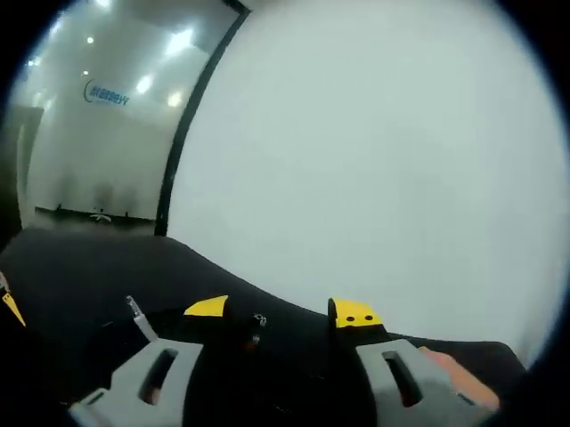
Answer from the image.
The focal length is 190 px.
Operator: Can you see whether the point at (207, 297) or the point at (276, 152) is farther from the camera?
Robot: The point at (276, 152).
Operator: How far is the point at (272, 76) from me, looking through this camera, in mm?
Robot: 504 millimetres.
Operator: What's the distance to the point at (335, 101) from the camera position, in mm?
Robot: 385 millimetres.
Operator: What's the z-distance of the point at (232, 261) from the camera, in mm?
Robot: 502 millimetres.
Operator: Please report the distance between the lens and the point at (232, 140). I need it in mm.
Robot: 555 millimetres.
